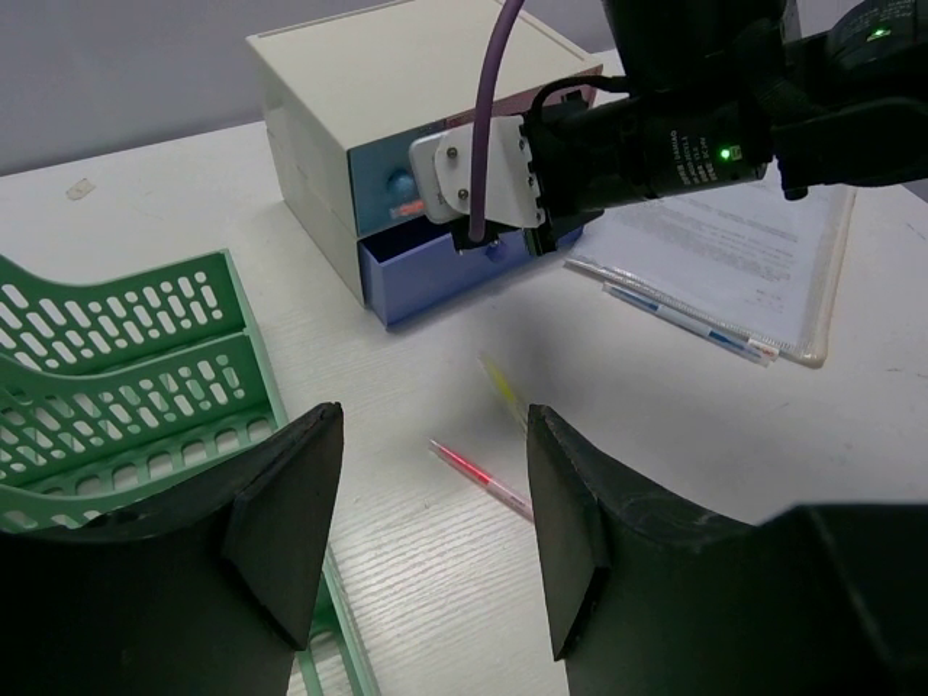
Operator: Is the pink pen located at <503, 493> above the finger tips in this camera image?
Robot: No.
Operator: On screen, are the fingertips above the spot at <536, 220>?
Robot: No.
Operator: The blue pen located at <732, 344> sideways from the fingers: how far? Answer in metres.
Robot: Just about 0.245 metres right.
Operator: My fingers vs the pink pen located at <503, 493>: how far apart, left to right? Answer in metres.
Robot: Should be 0.040 metres right.
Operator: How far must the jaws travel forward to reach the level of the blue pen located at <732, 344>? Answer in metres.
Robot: Approx. 0.235 metres.
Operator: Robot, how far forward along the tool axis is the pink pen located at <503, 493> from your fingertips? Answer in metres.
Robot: 0.095 metres or so.
